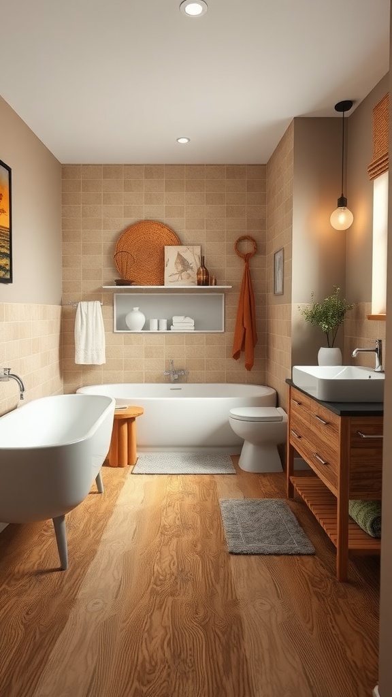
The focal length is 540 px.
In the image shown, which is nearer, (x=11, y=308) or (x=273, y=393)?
(x=11, y=308)

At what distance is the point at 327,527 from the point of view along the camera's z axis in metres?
2.69

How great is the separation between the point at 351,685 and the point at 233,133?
3.84 metres

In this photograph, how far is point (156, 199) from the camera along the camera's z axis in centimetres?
533

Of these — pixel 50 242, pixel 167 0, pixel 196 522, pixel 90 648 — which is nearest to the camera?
pixel 90 648

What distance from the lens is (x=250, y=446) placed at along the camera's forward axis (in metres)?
4.36

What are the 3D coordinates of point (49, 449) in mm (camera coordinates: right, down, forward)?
(-649, 447, 2396)

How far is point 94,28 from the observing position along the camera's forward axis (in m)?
2.76

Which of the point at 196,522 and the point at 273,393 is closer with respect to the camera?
the point at 196,522

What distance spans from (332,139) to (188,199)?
1689mm

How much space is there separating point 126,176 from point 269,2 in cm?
294

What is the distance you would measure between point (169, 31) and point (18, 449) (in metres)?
2.22

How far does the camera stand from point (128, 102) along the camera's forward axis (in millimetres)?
3705

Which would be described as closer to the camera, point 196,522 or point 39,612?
point 39,612

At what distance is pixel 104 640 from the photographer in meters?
2.06

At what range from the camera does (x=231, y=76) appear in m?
3.31

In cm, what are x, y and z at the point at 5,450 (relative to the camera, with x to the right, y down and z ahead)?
(-83, 45, 236)

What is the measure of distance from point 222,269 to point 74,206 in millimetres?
1580

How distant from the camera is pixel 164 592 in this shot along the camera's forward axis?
243 centimetres

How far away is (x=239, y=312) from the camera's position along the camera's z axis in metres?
5.27

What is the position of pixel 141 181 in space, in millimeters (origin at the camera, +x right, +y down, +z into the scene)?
(-530, -1638, 5309)

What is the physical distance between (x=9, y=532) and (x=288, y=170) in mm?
3241

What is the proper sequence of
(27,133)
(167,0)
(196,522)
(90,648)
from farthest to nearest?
(27,133) → (196,522) → (167,0) → (90,648)
